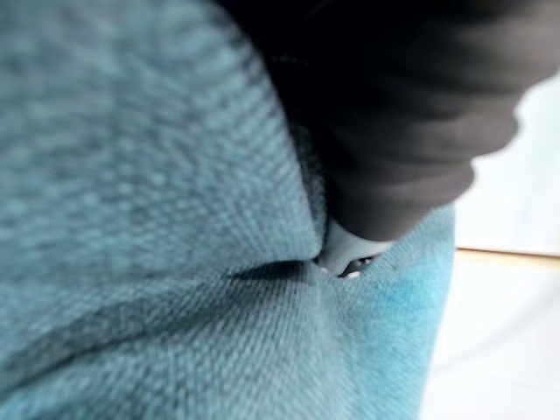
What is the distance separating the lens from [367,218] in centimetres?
7.5

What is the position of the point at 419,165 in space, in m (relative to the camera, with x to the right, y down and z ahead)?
(0.030, -0.012, 0.061)

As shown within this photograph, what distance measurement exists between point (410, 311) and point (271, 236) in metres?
0.08

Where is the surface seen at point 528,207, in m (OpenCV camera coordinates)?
(0.586, -0.025, 0.649)

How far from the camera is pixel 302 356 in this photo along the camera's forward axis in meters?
0.08

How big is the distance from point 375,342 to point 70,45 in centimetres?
11.8

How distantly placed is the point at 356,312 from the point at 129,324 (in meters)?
0.08

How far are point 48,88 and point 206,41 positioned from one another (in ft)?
0.08

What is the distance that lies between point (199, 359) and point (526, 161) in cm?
83.1

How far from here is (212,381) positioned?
0.06 m

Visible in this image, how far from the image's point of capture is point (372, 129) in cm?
5.9

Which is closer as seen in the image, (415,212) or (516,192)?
(415,212)

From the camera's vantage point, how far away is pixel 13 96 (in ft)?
0.12

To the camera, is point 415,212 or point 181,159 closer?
point 181,159

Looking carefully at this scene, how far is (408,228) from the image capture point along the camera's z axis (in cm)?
7.9

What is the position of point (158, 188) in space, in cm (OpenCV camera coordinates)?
(-2.5, -0.6, 5.2)

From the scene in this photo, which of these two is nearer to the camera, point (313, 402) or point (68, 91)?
point (68, 91)

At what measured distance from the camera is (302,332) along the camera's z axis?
0.275 ft

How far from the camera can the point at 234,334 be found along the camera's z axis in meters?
0.07

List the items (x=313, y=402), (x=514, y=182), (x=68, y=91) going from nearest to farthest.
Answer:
1. (x=68, y=91)
2. (x=313, y=402)
3. (x=514, y=182)

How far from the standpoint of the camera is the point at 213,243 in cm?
6.5

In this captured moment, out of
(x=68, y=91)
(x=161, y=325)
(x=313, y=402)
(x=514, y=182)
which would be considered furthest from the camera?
(x=514, y=182)

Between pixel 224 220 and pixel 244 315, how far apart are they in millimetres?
29
